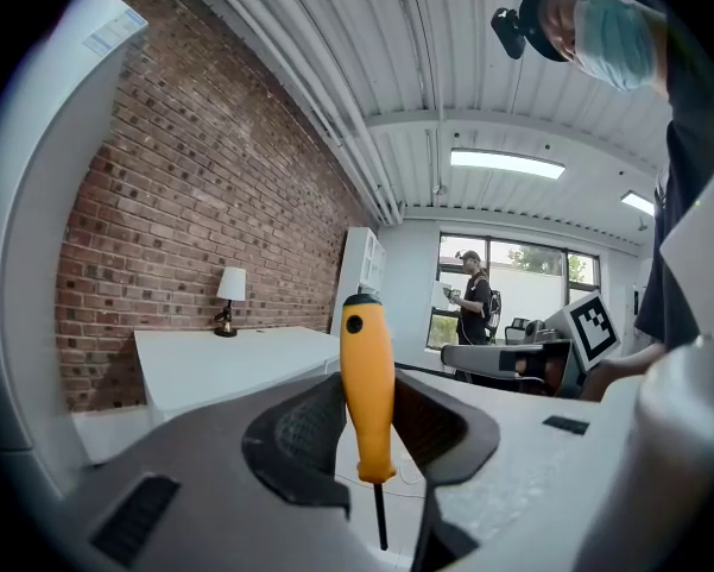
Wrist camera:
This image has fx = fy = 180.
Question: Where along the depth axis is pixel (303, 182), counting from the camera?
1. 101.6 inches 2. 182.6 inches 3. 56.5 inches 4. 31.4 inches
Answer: 3

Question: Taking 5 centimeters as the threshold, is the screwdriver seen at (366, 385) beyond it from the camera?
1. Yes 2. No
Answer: 1

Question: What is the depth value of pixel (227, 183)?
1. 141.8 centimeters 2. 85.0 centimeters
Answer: 2

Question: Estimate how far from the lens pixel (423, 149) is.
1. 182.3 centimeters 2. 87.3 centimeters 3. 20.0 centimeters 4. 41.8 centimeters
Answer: 1

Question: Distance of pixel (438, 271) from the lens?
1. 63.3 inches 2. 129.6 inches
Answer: 2

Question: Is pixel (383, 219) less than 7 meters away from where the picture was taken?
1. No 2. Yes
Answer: 2

